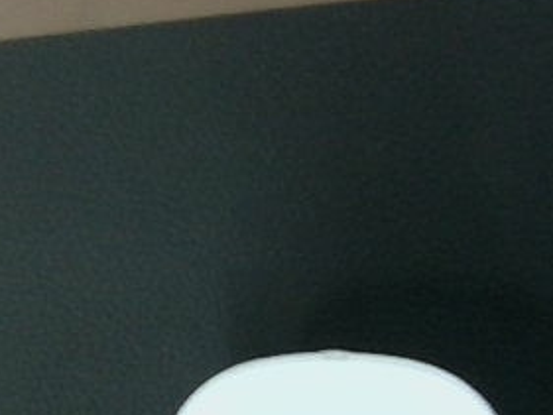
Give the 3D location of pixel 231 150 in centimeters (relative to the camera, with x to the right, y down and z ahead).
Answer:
(-0.8, -1.0, 17.1)

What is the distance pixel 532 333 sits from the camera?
16.9 cm

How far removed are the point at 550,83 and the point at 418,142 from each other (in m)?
0.03

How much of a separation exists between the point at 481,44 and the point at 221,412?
0.269 ft

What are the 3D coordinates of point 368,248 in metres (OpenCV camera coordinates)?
(0.017, 0.008, 0.170)

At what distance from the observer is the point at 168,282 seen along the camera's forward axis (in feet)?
0.56

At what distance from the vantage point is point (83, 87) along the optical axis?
17.1cm

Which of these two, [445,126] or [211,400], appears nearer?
[211,400]

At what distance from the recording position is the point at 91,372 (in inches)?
6.77

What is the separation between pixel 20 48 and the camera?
172mm

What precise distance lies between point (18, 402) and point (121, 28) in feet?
0.24

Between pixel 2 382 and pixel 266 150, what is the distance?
0.220 feet

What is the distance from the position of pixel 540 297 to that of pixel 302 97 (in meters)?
0.06

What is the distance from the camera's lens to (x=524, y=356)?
16.9 cm

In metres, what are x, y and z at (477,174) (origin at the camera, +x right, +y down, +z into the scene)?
(0.037, -0.006, 0.169)

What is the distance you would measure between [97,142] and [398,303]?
2.50 inches

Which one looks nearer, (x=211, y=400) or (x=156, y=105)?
(x=211, y=400)

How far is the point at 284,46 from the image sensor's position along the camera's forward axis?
17.0 centimetres

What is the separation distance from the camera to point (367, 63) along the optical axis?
0.17m

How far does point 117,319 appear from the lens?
0.17 meters
